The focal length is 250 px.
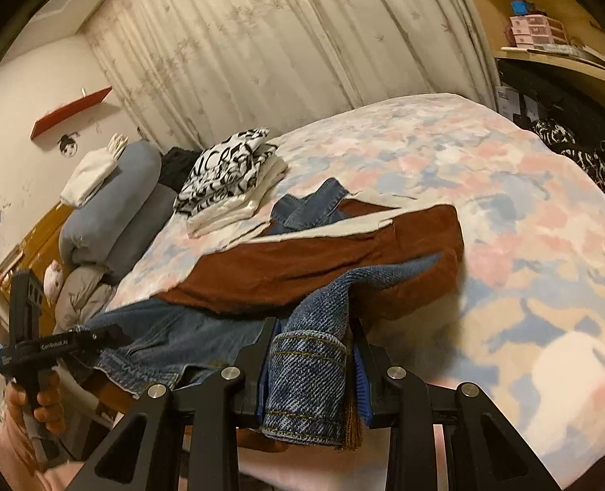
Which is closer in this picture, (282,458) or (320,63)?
(282,458)

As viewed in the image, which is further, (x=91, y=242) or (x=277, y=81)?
(x=277, y=81)

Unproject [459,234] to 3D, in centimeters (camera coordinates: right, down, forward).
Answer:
(27.3, -2.3, 37.5)

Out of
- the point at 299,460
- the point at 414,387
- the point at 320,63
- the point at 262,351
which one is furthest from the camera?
the point at 320,63

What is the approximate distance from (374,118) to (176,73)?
59.68 inches

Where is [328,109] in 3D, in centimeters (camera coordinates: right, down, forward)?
(17.3, -93.8, 153.6)

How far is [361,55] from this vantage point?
1232 mm

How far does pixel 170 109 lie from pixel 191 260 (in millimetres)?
1639

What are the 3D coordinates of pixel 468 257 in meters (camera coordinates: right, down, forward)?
(0.283, 0.017, 0.361)

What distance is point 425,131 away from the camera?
822mm

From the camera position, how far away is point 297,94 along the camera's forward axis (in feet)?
4.874

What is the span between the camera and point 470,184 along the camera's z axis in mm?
499

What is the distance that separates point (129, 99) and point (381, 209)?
2.382m

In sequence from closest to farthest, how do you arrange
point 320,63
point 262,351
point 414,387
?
point 414,387, point 262,351, point 320,63

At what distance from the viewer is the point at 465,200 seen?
18.40 inches

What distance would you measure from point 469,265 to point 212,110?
74.52 inches

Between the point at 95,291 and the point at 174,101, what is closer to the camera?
the point at 95,291

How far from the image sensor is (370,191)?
0.616m

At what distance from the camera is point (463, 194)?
19.09 inches

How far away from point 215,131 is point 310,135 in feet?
2.905

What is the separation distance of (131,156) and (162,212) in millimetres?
382

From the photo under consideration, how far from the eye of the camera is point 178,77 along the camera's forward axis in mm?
1434

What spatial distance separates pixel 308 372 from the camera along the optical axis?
3.19 inches
